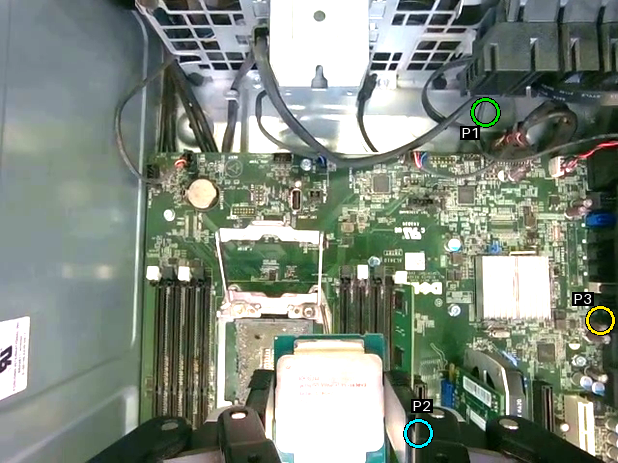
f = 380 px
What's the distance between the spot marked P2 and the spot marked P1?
approx. 24.4 cm

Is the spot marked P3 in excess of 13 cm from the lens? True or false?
true

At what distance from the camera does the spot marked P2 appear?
approx. 9.9 cm

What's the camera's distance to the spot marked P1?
approx. 27.3 cm

